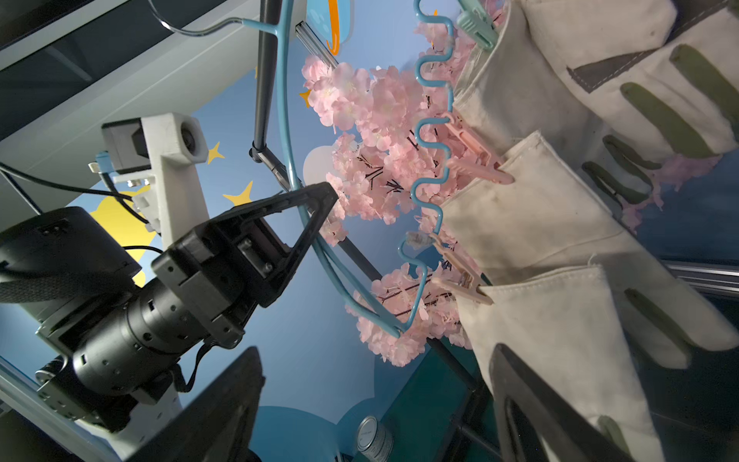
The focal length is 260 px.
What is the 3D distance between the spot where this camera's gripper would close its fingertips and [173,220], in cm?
16.1

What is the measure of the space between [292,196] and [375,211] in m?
0.278

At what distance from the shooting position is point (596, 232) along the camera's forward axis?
20.7 cm

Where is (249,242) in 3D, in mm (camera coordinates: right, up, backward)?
(-83, -17, -179)

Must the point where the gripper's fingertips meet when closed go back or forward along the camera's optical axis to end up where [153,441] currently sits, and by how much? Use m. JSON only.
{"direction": "back", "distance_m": 0.036}

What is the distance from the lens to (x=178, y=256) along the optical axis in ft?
0.539

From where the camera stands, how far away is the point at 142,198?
0.619 ft

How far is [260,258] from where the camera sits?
18.2 centimetres

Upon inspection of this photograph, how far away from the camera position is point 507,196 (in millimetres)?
229

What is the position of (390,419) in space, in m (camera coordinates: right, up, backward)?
(0.060, -0.539, -0.736)

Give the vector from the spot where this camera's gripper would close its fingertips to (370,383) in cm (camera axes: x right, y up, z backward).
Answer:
(0.2, -42.9, -70.1)

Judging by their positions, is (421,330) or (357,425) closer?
(421,330)

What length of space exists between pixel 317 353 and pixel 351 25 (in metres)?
0.830

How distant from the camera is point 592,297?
19.1cm

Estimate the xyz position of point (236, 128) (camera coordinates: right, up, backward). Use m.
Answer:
(-0.385, 0.233, -0.746)

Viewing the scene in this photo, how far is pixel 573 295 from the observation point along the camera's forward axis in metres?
0.198

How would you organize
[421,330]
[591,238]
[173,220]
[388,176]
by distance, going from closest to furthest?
[173,220], [591,238], [421,330], [388,176]

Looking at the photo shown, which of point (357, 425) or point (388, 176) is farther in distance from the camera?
point (357, 425)

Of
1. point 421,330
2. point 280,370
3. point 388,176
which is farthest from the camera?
point 280,370

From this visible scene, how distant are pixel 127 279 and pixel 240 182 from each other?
1.888 ft

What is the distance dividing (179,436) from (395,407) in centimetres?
85.0

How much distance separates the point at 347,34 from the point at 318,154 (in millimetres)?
304

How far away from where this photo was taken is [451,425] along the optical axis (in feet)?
1.794

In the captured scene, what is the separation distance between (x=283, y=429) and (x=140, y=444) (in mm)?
630

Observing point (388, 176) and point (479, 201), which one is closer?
point (479, 201)

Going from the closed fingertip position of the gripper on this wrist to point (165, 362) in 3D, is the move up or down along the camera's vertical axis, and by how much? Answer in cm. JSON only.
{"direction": "down", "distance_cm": 5.0}

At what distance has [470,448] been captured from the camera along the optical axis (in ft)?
1.706
